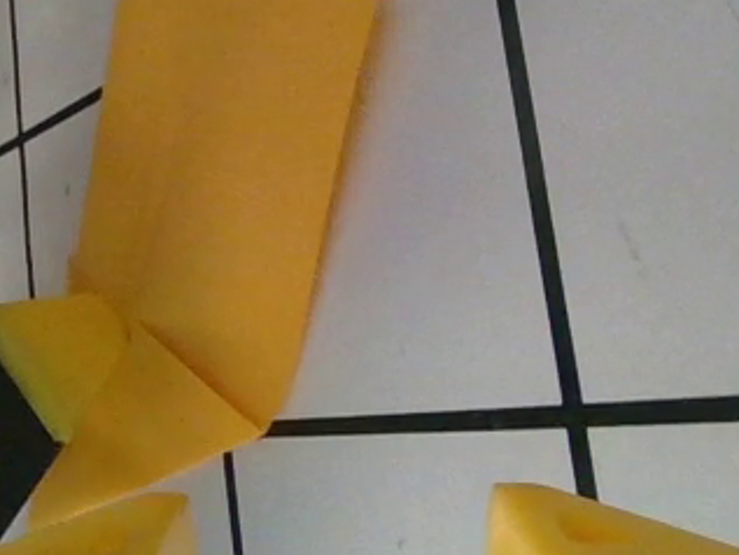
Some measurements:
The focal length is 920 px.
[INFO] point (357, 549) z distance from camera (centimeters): 19.9
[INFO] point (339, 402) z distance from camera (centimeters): 20.1
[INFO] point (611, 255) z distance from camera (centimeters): 15.5
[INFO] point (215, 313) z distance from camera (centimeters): 22.8
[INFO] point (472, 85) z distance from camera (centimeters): 17.3
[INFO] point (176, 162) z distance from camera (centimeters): 23.7
